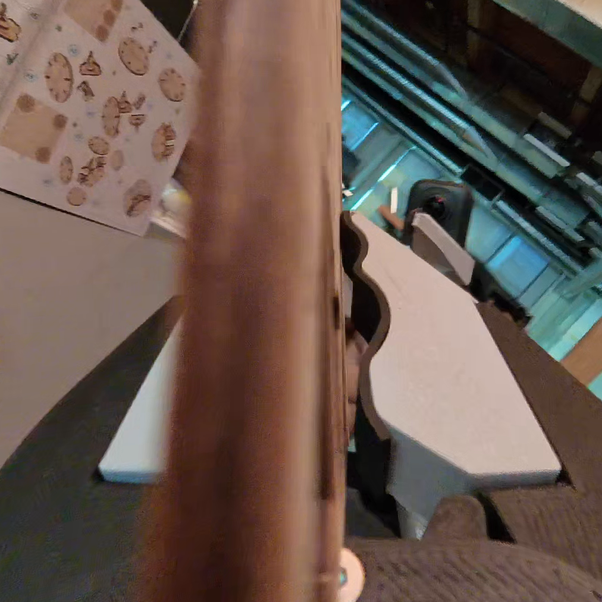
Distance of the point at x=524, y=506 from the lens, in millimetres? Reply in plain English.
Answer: Measured from the camera, the point at x=524, y=506 is 62 millimetres away.
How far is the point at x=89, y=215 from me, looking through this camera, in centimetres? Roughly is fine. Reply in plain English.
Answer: From where the picture was taken, the point at x=89, y=215 is about 41 centimetres away.
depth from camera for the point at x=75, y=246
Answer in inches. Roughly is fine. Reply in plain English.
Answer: The point at x=75, y=246 has a depth from the camera of 14 inches.
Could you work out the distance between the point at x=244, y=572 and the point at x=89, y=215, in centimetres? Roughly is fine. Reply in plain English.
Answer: The vector from the point at x=244, y=572 to the point at x=89, y=215 has a length of 41 centimetres.
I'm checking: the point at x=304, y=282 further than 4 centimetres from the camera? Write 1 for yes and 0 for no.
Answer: 1
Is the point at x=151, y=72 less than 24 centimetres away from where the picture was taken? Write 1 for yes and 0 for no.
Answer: 0
